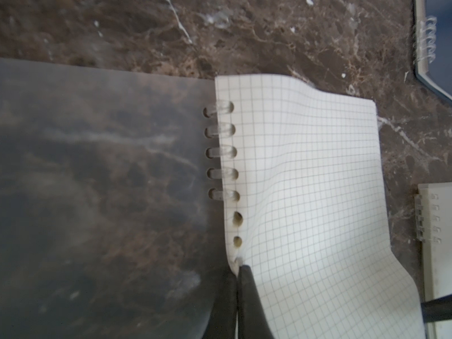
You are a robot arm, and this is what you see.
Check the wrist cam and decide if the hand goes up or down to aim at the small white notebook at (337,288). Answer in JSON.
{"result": "down"}
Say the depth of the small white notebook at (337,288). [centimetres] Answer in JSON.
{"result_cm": 12.3}
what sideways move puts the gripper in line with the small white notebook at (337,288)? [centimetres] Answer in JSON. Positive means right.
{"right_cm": 6.6}
